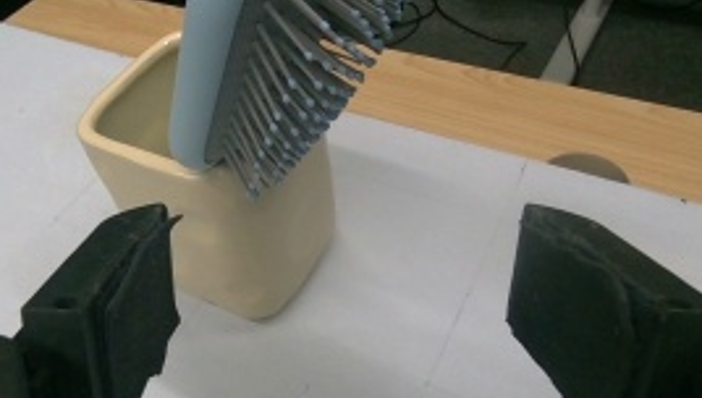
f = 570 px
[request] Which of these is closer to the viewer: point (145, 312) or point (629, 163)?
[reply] point (145, 312)
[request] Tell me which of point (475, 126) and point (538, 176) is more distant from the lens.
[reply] point (475, 126)
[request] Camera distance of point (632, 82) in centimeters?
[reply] 138.5
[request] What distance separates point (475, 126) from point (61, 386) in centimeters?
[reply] 34.8
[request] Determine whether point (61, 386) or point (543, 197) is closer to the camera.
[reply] point (61, 386)
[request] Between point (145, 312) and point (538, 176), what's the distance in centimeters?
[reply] 28.1
